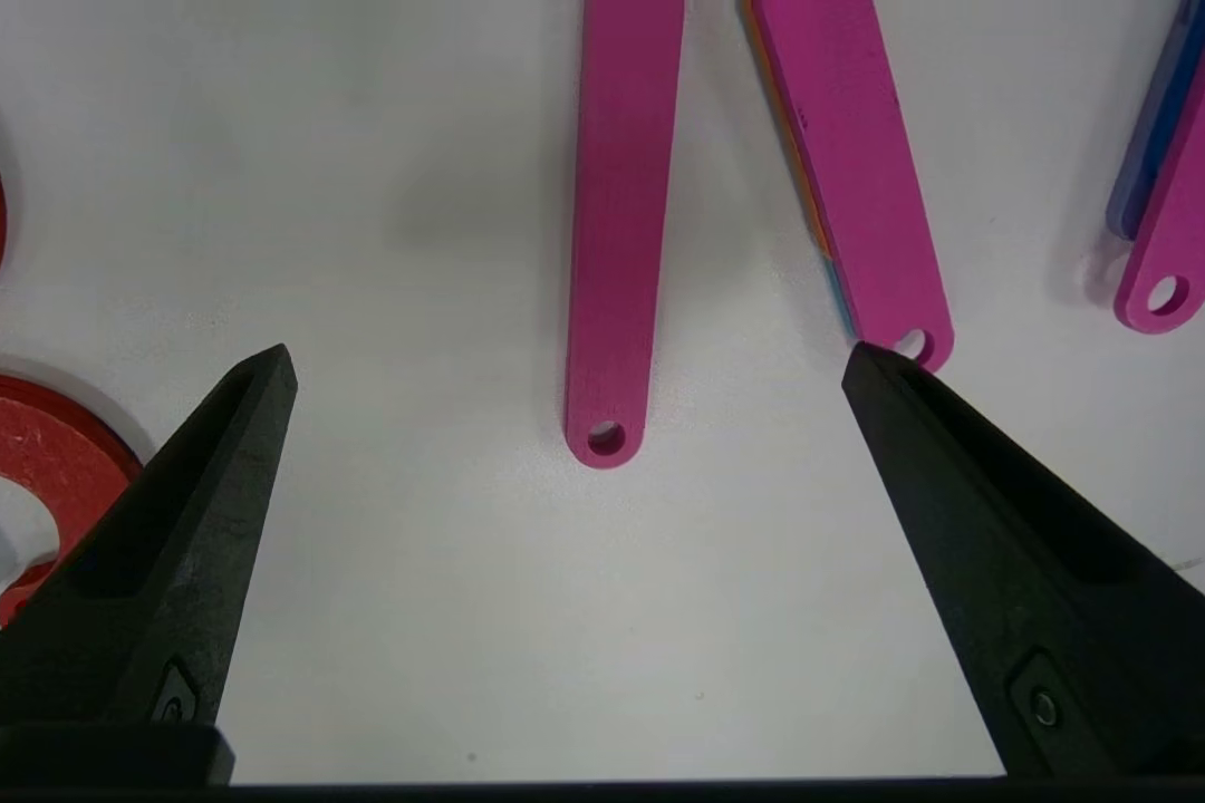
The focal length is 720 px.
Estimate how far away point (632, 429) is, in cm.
16.8
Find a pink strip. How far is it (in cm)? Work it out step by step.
Location: (601, 282)
Endpoints: (575, 230), (662, 235)
Apparent size = sqrt((662 - 575)**2 + (235 - 230)**2) = 87 px
True size ~ 1.8 cm
Distance = focal length * true size / apparent size = 720 * 1.8 / 87 = 14.9 cm
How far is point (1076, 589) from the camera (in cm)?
7.4
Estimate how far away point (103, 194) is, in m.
0.14
